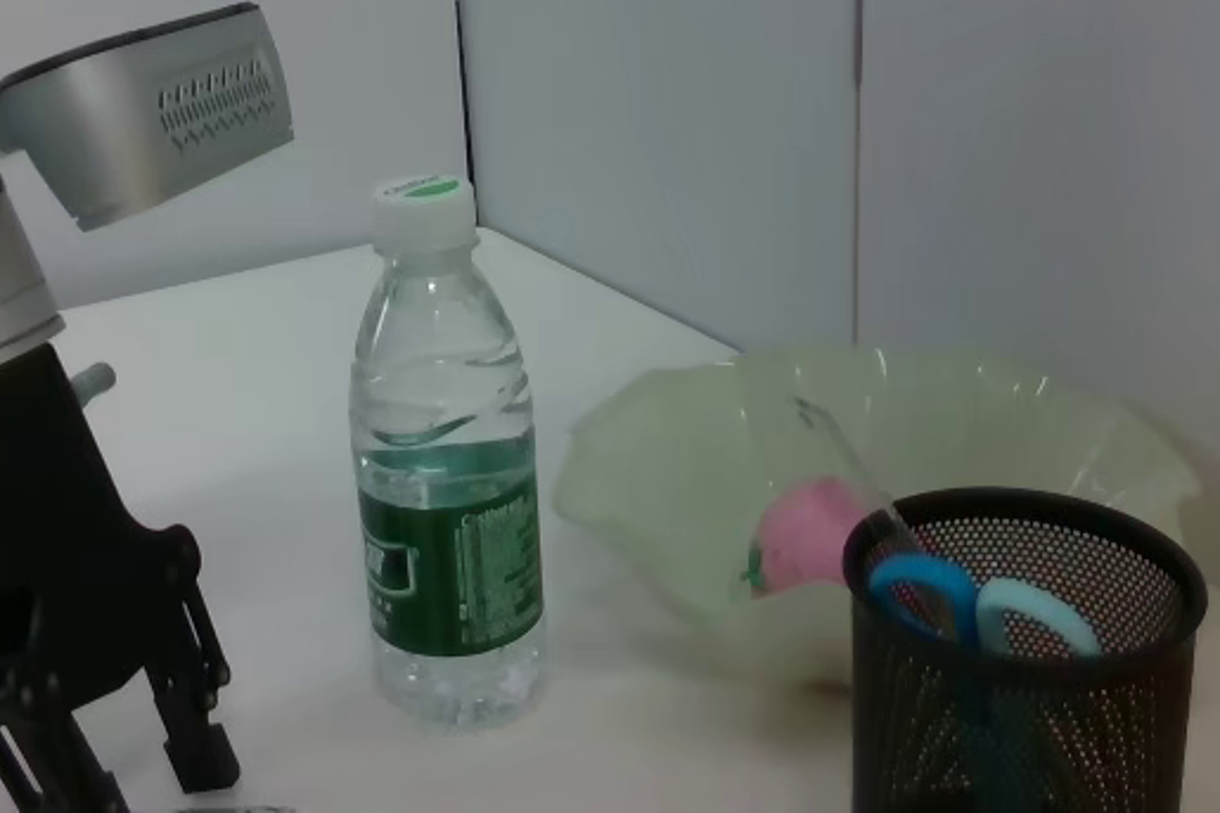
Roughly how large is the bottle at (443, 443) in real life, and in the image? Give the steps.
Actual size ≈ 18.1 cm
Opposite edges: (421, 179), (467, 725)
Size in pixels = √((467 - 421)² + (725 - 179)²) = 548 px
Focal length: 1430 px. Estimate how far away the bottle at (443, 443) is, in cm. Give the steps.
Distance from the camera = focal length × actual size / size in pixels = 1430 × 18.1 / 548 = 47.2 cm
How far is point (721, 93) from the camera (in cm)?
72.6
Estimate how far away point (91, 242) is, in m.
0.91
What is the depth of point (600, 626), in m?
0.53
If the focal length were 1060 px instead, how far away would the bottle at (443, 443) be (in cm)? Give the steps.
Distance from the camera = focal length × actual size / size in pixels = 1060 × 18.1 / 548 = 35.0 cm
